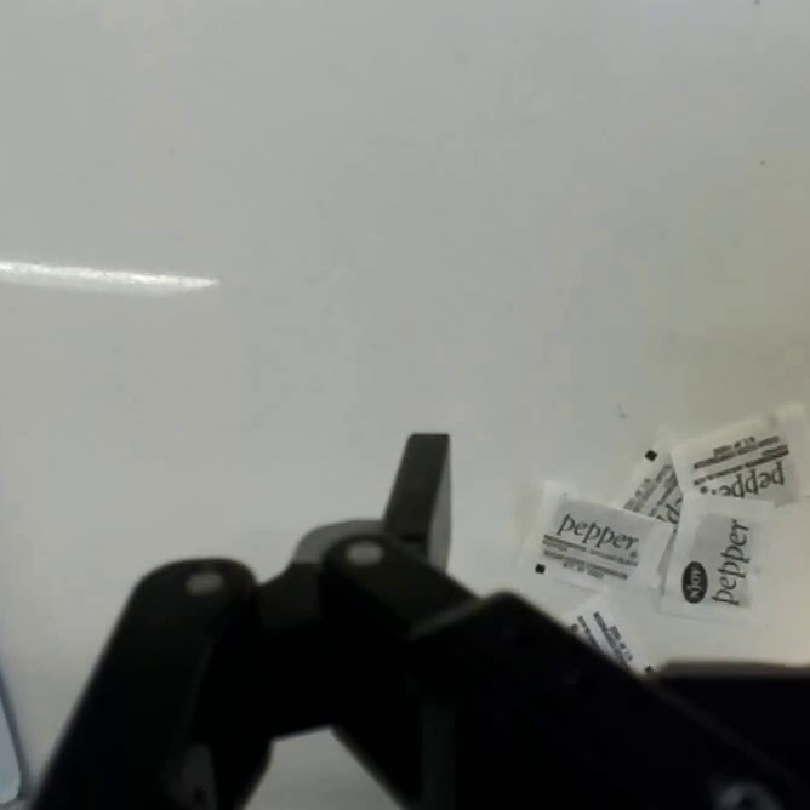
Question: Before I do anything, I need to know how wide the small white packet at pixel (725, 523) is. Reply in plain English.
Answer: Edge to edge, the small white packet at pixel (725, 523) spans 2.6 centimetres.

Question: Please report the distance between the lens and the small white packet at pixel (725, 523). Reply in plain English.
Answer: The range from the camera to the small white packet at pixel (725, 523) is 24.5 centimetres.

